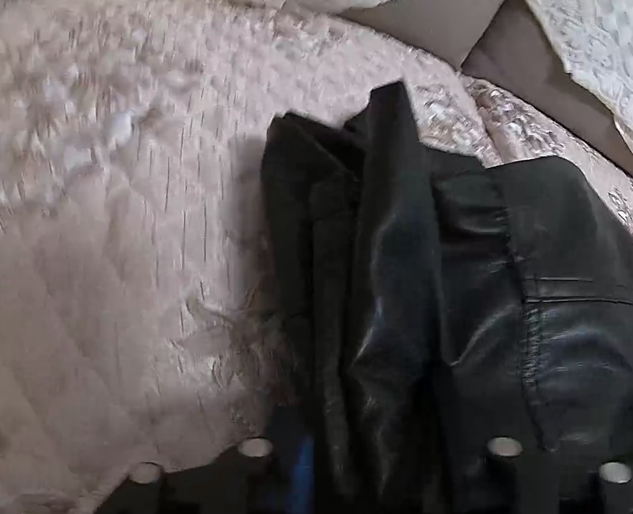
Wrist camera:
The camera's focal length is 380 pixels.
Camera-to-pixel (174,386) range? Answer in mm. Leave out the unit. 118
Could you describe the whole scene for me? A black, shiny, leather-like item with visible stitching lies on a pale pink quilted cover with a raised pattern. Grey-brown cushion-like shapes and some white lacy fabric are visible at the top right. Dark gripper parts with round silvery studs show along the bottom edge.
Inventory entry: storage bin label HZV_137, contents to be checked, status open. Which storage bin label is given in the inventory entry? The storage bin label is HZV_137.
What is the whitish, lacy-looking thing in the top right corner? It looks like a piece of white lace or patterned fabric.
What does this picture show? It shows a folded black leather-like item on a pale pink quilted cover, seen from just above a dark gripper.
